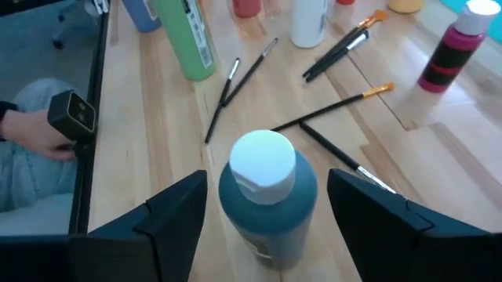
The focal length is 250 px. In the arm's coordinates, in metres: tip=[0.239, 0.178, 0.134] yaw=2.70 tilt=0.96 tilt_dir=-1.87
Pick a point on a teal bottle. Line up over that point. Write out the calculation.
Teal bottle: at (267, 195)
Spot straight below the gripper: (272, 181)
Error right in the image ≈ -0.002 m
Error up in the image ≈ -0.009 m
Image right, in the arm's axes = (cos(yaw), sin(yaw)) = (cos(2.70), sin(2.70)) = (-0.904, 0.427)
Image up, in the arm's axes = (-sin(yaw), cos(yaw)) = (-0.427, -0.904)
Move = error right × image right + error up × image up = -0.002 × (-0.904, 0.427) + (-0.009) × (-0.427, -0.904) = (0.006, 0.007) m
Target = tip + move = (0.239, 0.178) + (0.006, 0.007) = (0.245, 0.185) m
Length of the move = √(0.006² + 0.007²) = 0.009 m
Lined up already (within 0.02 m)? 0.009 < 0.02, so yes
